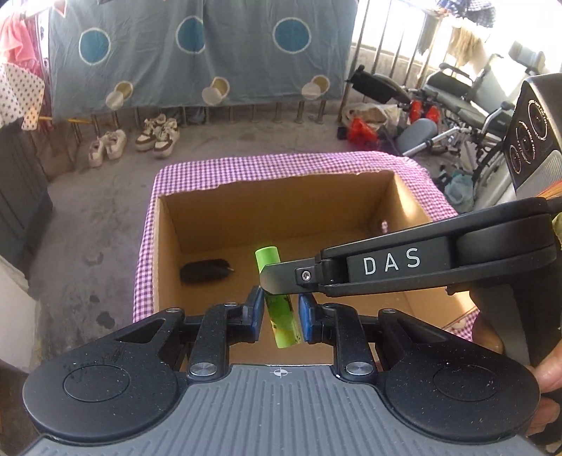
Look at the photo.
What is the depth value of pixel (442,184)? Roughly is fine. Reply in plain English. -> The distance between the lens and pixel (442,184) is 109 centimetres.
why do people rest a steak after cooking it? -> so it keeps more of its juices
From the viewpoint of this shot, is the green tube at (281,316) under 8.2 centimetres away? -> no
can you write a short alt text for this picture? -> a black gripper reaches over an open box on a table in a cluttered room.
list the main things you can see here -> black gripper, green and white item, cardboard box, checked cloth, shoes, grey curtain with circles
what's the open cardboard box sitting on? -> the box is on a purple and white checked cloth.
